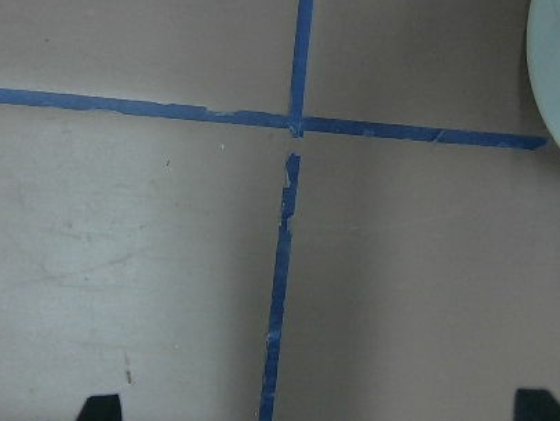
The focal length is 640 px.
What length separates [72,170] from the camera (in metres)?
0.437

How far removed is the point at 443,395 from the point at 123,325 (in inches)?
9.62

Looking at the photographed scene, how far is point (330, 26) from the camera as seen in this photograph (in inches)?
17.22

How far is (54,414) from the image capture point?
0.467 m

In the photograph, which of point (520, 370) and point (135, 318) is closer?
point (135, 318)

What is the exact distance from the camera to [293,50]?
438mm

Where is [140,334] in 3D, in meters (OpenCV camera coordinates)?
(-0.101, 0.089, 0.462)

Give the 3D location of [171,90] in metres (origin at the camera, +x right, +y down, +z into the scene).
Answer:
(-0.074, -0.082, 0.434)

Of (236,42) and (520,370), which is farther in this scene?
(520,370)

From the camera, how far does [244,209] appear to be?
1.489ft

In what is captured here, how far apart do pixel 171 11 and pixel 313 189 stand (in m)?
0.157

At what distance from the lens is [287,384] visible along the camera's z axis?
48.0 cm

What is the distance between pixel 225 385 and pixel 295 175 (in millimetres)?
163

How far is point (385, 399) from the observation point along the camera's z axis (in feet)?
1.608

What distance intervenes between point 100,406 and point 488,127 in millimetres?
385

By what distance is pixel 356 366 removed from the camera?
1.585ft

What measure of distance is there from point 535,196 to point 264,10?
238mm

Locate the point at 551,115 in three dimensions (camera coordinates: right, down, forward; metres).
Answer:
(0.172, -0.061, 0.409)

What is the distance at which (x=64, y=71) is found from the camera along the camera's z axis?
1.395ft

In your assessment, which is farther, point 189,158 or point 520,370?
point 520,370

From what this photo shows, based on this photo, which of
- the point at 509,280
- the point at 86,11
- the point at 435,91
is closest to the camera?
the point at 86,11

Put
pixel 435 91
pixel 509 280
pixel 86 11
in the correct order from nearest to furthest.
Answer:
pixel 86 11 → pixel 435 91 → pixel 509 280

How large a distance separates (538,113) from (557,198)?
6.4 centimetres
